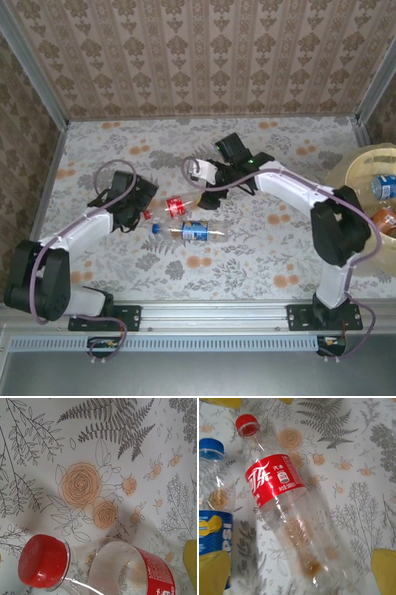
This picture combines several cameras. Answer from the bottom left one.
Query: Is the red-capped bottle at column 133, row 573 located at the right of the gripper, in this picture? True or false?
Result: true
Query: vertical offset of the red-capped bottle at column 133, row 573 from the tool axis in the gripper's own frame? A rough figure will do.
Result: 5 cm down
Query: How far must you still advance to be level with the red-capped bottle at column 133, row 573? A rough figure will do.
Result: about 3 cm
